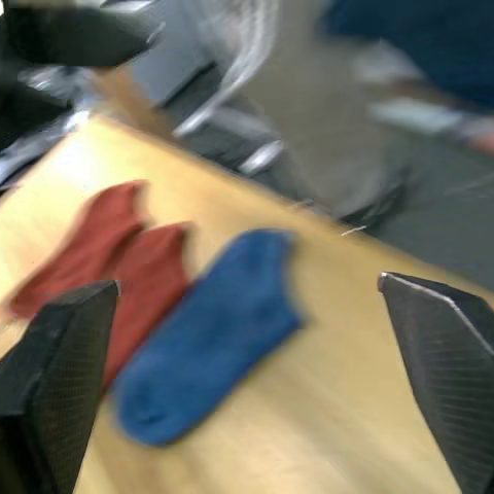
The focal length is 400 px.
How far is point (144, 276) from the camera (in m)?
0.338
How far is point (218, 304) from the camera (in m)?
0.293
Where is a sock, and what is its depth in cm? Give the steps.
Position in the image: (237, 314)
Opposite edges: (123, 426), (284, 266)
Apparent span = sqrt((284 - 123)^2 + (426 - 266)^2) = 227 px
Physical span: about 15.4 cm
Distance from the camera = focal length * physical span / apparent span = 400 * 15.4 / 227 = 27.1 cm
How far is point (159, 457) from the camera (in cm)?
25.7
